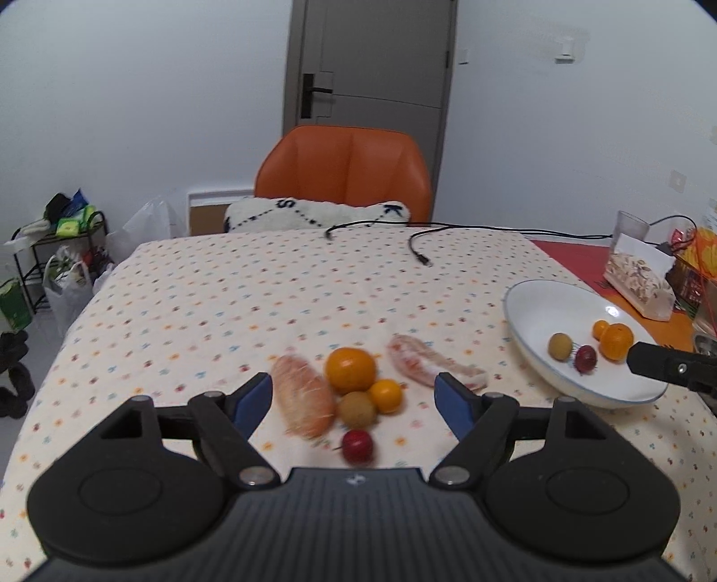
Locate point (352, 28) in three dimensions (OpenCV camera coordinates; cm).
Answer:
(-2.0, -133.6, 124.0)

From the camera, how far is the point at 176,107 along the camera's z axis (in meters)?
1.24

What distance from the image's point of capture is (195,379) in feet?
0.78

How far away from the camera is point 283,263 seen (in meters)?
0.42

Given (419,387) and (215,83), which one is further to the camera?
(215,83)

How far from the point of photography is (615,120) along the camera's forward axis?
0.67 m

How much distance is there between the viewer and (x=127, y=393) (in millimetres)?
211

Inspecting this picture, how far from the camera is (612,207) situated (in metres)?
0.77

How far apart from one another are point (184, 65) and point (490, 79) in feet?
4.72

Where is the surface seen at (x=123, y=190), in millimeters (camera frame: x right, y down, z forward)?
(-1212, -566, 1356)

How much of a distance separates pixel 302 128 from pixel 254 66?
0.80m

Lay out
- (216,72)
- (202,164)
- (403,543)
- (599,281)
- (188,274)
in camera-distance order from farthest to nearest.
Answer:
1. (202,164)
2. (216,72)
3. (599,281)
4. (188,274)
5. (403,543)

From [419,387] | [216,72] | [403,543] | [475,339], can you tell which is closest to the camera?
[403,543]

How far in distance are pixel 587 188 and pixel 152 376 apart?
3.920 feet

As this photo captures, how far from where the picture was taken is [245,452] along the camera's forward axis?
68 mm

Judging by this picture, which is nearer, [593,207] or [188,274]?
[188,274]

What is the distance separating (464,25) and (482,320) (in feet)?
5.84

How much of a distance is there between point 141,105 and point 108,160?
332 millimetres

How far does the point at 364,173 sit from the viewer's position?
87.6cm

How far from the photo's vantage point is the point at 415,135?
1628mm

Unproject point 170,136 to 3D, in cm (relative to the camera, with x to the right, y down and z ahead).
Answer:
(-91.0, -80.2, 130.8)

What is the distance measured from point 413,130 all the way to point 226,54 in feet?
3.46

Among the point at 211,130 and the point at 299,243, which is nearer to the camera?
the point at 299,243
